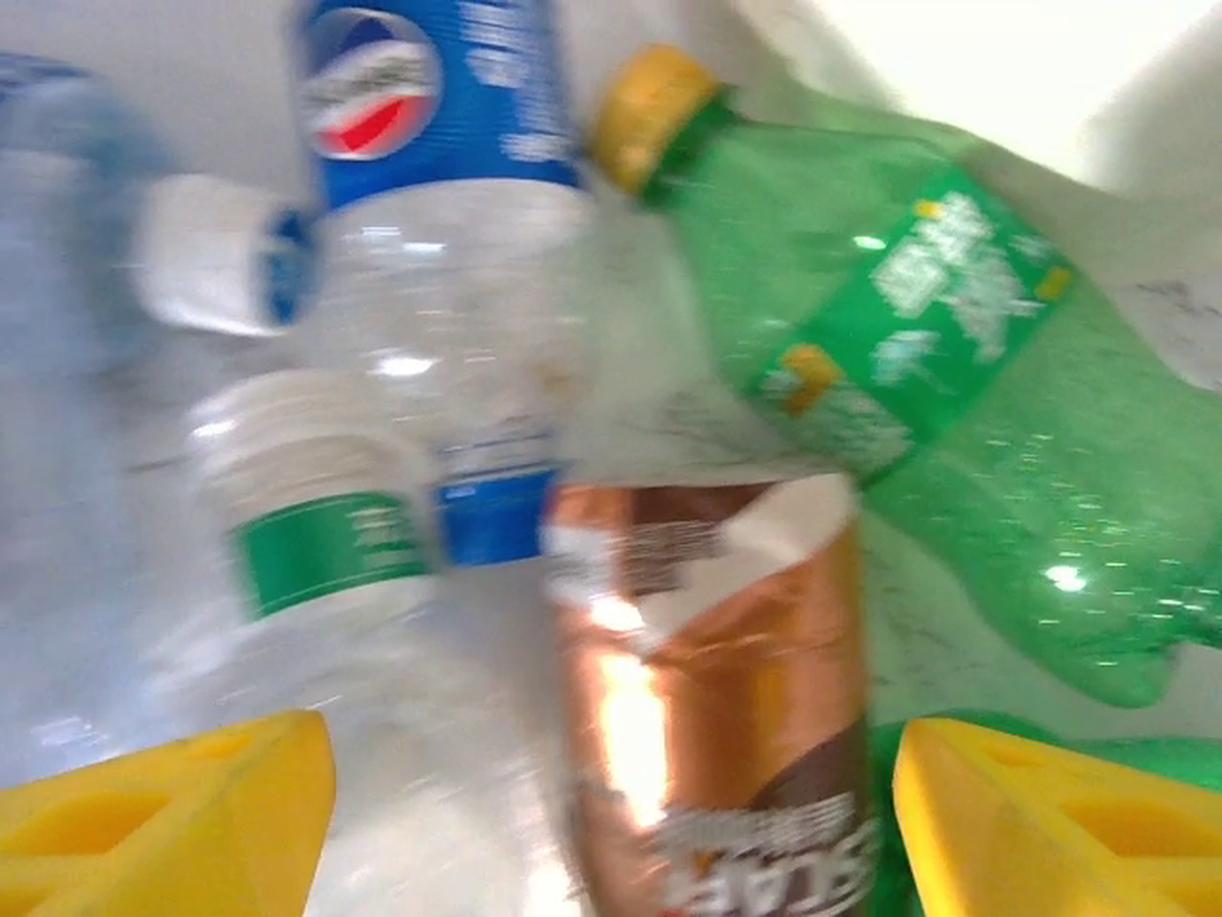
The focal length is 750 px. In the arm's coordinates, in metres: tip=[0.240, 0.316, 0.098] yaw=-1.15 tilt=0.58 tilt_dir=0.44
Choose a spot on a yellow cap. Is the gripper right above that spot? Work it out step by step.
Yellow cap: pixel (659, 86)
Where the gripper would land: (618, 711)
Gap right in the image: about 0.007 m
Gap up in the image: about 0.118 m
Image right, in the arm's axes = (cos(yaw), sin(yaw)) = (cos(-1.15), sin(-1.15)) = (0.408, -0.913)
Image up, in the arm's axes = (-sin(yaw), cos(yaw)) = (0.913, 0.408)
Move = gap right * image right + gap up * image up = 0.007 * (0.408, -0.913) + 0.118 * (0.913, 0.408) = (0.111, 0.042) m
New position = tip + move = (0.240, 0.316) + (0.111, 0.042) = (0.351, 0.358) m
Length of the move = sqrt(0.111^2 + 0.042^2) = 0.119 m
Lined up (within 0.02 m)? 0.119 >= 0.02, so no
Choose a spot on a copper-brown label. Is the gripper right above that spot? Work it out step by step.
Copper-brown label: pixel (707, 600)
Where the gripper would land: (618, 711)
Gap right in the image: about 0.014 m
Gap up in the image: about 0.018 m
Image right, in the arm's axes = (cos(yaw), sin(yaw)) = (cos(-1.15), sin(-1.15)) = (0.408, -0.913)
Image up, in the arm's axes = (-sin(yaw), cos(yaw)) = (0.913, 0.408)
Move = gap right * image right + gap up * image up = 0.014 * (0.408, -0.913) + 0.018 * (0.913, 0.408) = (0.022, -0.005) m
New position = tip + move = (0.240, 0.316) + (0.022, -0.005) = (0.262, 0.311) m
Length of the move = sqrt(0.022^2 + (-0.005)^2) = 0.023 m
Lined up (within 0.02 m)? 0.023 >= 0.02, so no
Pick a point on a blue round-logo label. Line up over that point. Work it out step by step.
Blue round-logo label: pixel (371, 94)
Where the gripper would land: (618, 711)
Gap right in the image: about -0.047 m
Gap up in the image: about 0.109 m
Image right, in the arm's axes = (cos(yaw), sin(yaw)) = (cos(-1.15), sin(-1.15)) = (0.408, -0.913)
Image up, in the arm's axes = (-sin(yaw), cos(yaw)) = (0.913, 0.408)
Move = gap right * image right + gap up * image up = -0.047 * (0.408, -0.913) + 0.109 * (0.913, 0.408) = (0.080, 0.087) m
New position = tip + move = (0.240, 0.316) + (0.080, 0.087) = (0.320, 0.403) m
Length of the move = sqrt(0.080^2 + 0.087^2) = 0.118 m
Lined up to begin with (within 0.02 m)? 0.118 >= 0.02, so no
